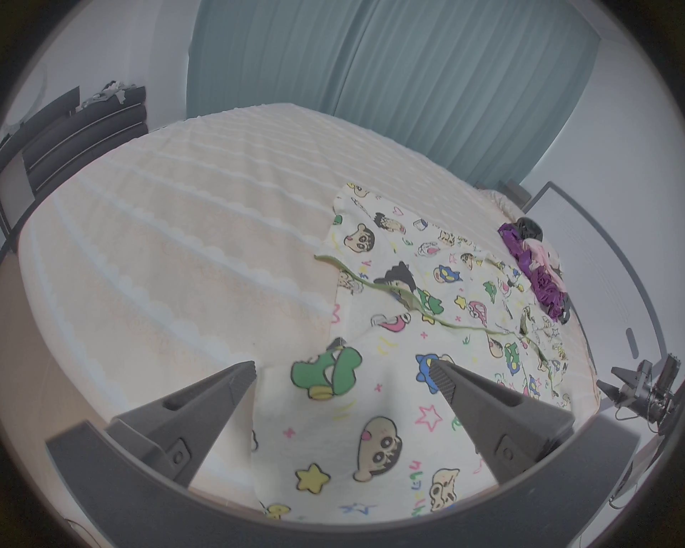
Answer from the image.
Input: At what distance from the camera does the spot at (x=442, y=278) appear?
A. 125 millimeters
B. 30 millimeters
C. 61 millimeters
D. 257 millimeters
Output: D. 257 millimeters
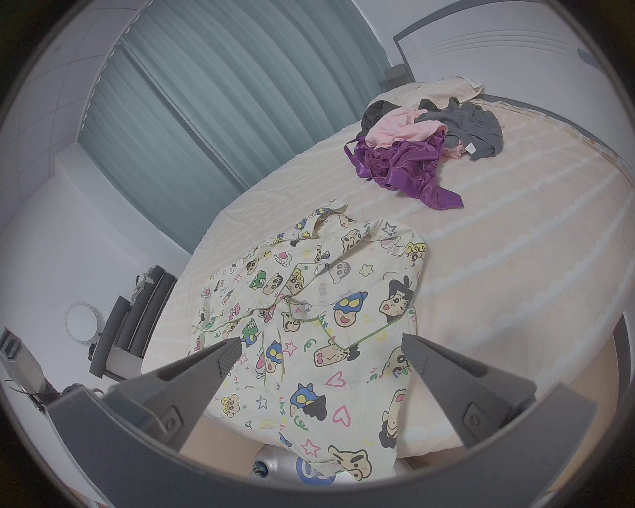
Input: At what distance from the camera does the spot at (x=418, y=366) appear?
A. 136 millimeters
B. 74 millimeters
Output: B. 74 millimeters
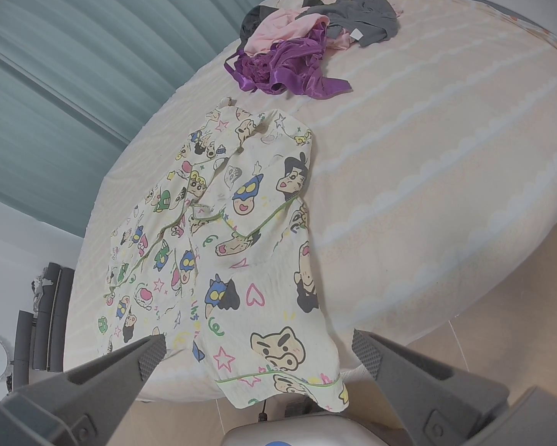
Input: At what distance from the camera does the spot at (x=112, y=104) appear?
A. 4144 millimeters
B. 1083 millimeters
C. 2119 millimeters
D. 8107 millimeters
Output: B. 1083 millimeters
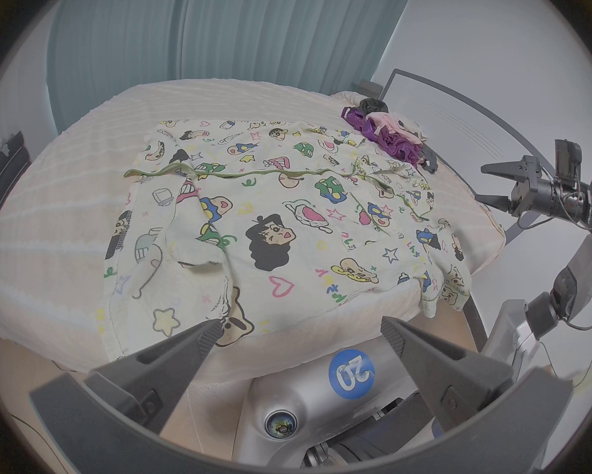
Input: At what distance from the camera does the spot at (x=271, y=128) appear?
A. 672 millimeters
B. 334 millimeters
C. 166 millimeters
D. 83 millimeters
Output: B. 334 millimeters
